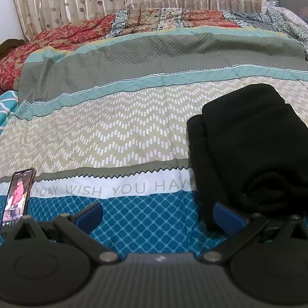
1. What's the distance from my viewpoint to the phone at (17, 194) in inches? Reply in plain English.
It's roughly 11.4in from the lens.
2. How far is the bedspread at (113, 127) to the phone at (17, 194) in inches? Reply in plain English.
10.3in or so.
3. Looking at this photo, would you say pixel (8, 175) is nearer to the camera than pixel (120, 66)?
Yes.
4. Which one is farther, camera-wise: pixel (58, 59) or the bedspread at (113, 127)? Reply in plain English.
The more distant is pixel (58, 59).
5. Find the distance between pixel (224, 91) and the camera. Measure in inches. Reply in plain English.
Estimated at 16.0in.
